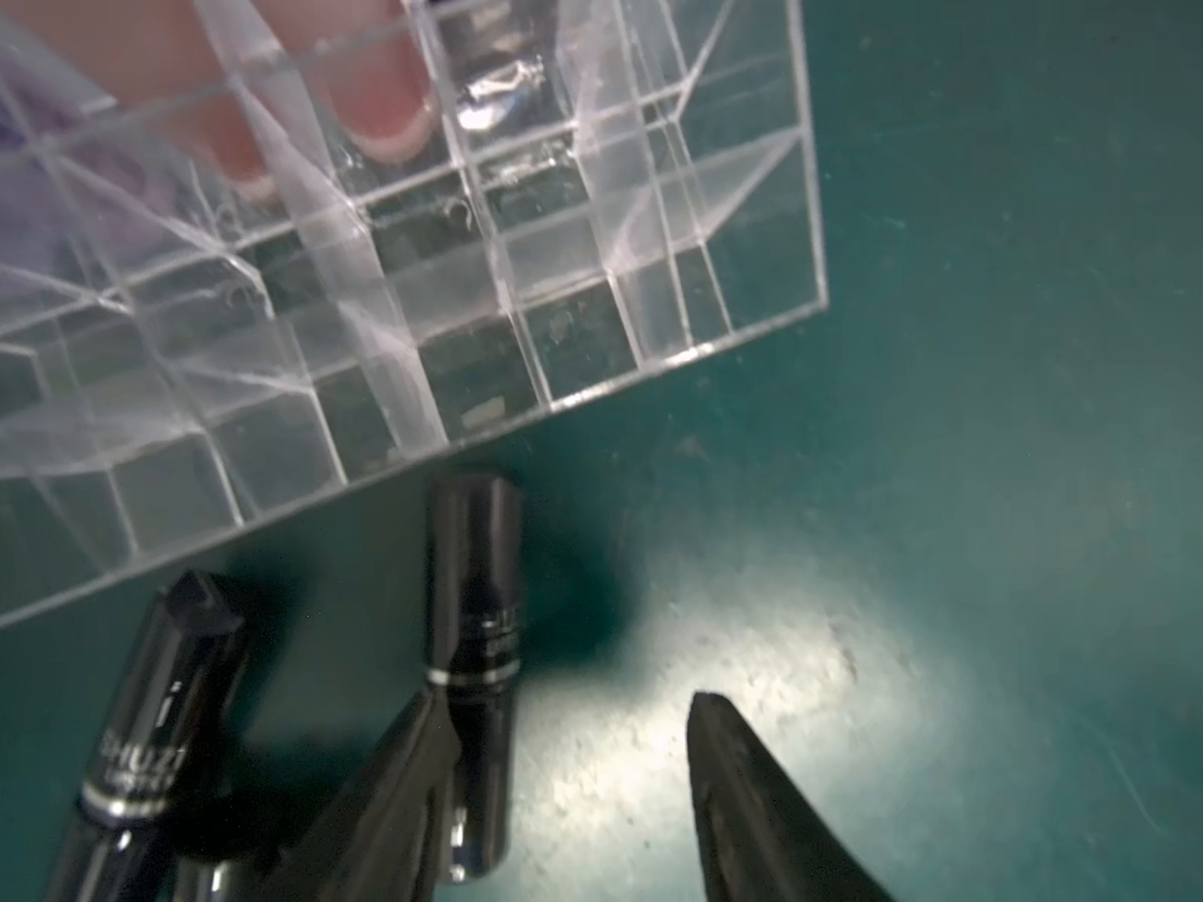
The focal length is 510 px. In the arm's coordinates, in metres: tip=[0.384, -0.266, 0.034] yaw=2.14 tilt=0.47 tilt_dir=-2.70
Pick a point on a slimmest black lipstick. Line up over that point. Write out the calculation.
Slimmest black lipstick: at (159, 740)
Going straight down, the gripper lands at: (564, 671)
Gap right in the image: about -0.077 m
Gap up in the image: about -0.003 m
Image right, in the arm's axes = (cos(yaw), sin(yaw)) = (cos(2.14), sin(2.14)) = (-0.539, 0.842)
Image up, in the arm's axes = (-sin(yaw), cos(yaw)) = (-0.842, -0.539)
Move = gap right * image right + gap up * image up = -0.077 * (-0.539, 0.842) + (-0.003) * (-0.842, -0.539) = (0.044, -0.063) m
Goal = tip + move = (0.384, -0.266) + (0.044, -0.063) = (0.428, -0.329) m
Distance to move = sqrt(0.044^2 + (-0.063)^2) = 0.077 m
Lined up to begin with (within 0.02 m)? 0.077 >= 0.02, so no
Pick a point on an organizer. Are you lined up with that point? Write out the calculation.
Organizer: at (99, 427)
Going straight down, the gripper lands at: (564, 671)
Gap right in the image: about -0.099 m
Gap up in the image: about 0.053 m
Image right, in the arm's axes = (cos(yaw), sin(yaw)) = (cos(2.14), sin(2.14)) = (-0.539, 0.842)
Image up, in the arm's axes = (-sin(yaw), cos(yaw)) = (-0.842, -0.539)
Move = gap right * image right + gap up * image up = -0.099 * (-0.539, 0.842) + 0.053 * (-0.842, -0.539) = (0.009, -0.112) m
Goal = tip + move = (0.384, -0.266) + (0.009, -0.112) = (0.393, -0.378) m
Distance to move = sqrt(0.009^2 + (-0.112)^2) = 0.112 m
Lined up (within 0.02 m)? 0.112 >= 0.02, so no
